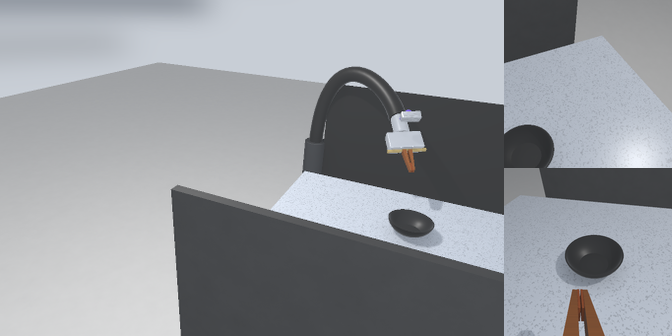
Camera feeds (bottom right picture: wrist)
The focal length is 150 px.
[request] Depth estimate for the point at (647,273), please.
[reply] About 31.7 cm
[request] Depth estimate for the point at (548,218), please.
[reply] About 48.7 cm
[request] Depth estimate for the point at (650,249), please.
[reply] About 36.9 cm
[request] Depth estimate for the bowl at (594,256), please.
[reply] About 35.0 cm
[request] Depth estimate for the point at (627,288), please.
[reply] About 29.3 cm
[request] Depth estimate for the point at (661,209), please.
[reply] About 49.9 cm
